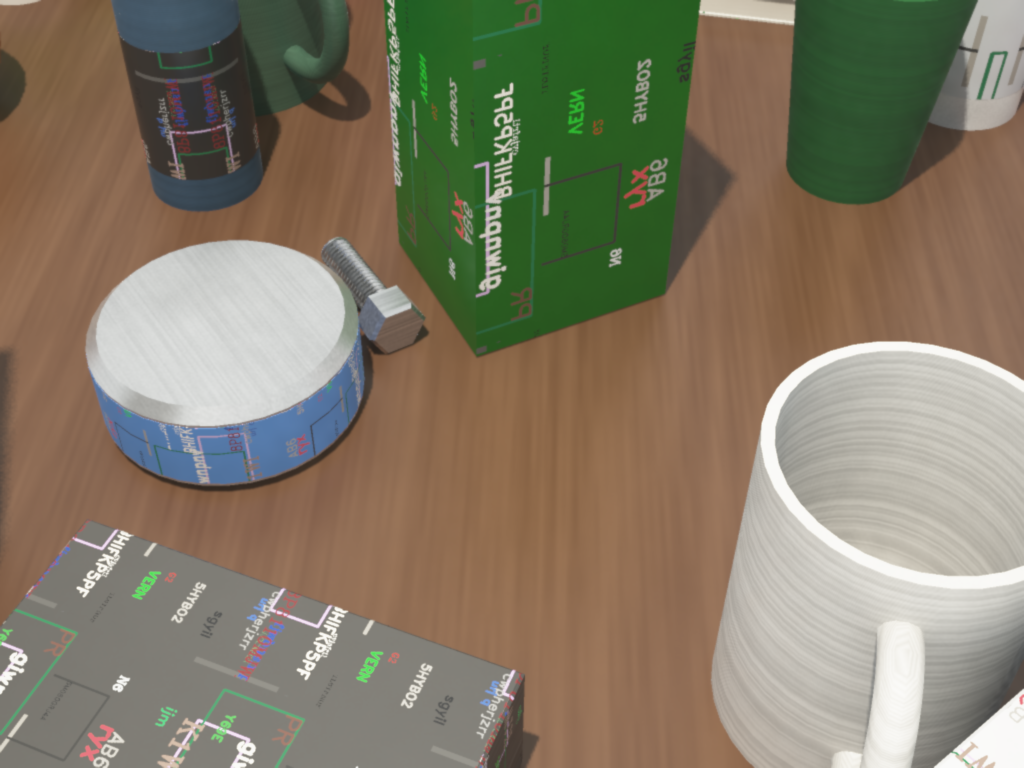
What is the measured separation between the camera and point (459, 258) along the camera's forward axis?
1.456 feet

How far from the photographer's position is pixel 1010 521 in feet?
1.101

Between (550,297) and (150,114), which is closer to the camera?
(550,297)

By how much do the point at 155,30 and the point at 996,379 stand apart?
30.1 centimetres

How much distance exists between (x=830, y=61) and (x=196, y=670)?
30.7 centimetres

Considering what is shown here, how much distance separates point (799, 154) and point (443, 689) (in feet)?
0.946

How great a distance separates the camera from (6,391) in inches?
17.61

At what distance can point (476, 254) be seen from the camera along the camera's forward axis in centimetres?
42.8

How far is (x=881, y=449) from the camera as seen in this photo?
0.350 meters

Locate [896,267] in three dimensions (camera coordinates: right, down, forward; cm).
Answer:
(14.2, -4.3, 49.7)

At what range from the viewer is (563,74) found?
1.300 feet

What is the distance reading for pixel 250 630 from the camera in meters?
0.331

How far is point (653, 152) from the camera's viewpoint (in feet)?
1.425

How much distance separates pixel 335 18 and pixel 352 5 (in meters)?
0.124

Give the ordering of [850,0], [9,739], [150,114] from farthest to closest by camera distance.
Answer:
1. [150,114]
2. [850,0]
3. [9,739]

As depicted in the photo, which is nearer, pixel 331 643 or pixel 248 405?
pixel 331 643

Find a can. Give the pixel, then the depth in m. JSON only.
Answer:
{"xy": [227, 362], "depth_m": 0.408}

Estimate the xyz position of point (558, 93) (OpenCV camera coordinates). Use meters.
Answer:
(0.014, -0.086, 0.400)
